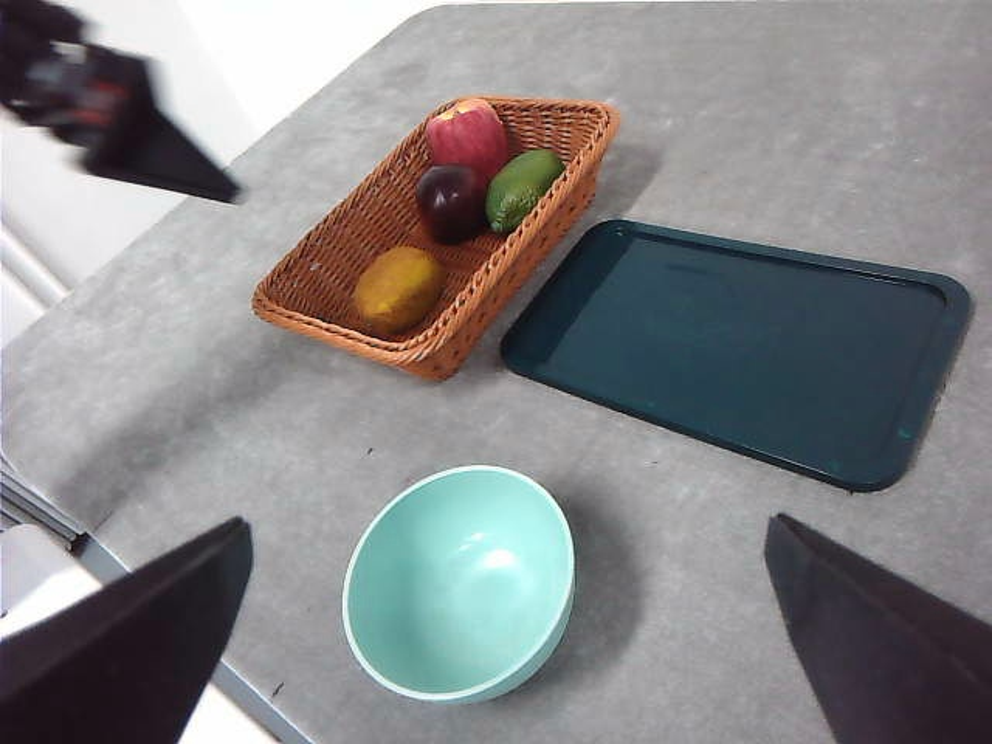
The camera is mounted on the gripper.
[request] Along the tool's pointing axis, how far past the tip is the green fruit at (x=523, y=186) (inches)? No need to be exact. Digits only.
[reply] 18
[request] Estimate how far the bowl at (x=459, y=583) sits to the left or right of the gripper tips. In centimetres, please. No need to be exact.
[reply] 3 left
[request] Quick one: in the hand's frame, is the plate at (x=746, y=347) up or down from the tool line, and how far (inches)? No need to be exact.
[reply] 3 down
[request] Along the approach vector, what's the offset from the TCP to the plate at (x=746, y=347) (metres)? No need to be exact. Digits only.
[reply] 0.31
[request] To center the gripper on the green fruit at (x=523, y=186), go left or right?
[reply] right
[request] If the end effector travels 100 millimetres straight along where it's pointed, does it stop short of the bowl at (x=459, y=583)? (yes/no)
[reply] yes
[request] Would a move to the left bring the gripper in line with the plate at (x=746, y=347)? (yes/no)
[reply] no
